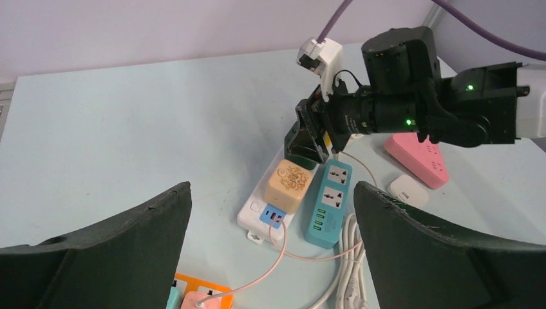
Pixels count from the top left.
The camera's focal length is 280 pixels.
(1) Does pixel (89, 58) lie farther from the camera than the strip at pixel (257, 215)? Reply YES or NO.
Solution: YES.
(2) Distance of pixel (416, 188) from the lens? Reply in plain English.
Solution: Roughly 522 mm.
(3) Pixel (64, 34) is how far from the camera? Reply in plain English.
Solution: Estimated at 562 mm.
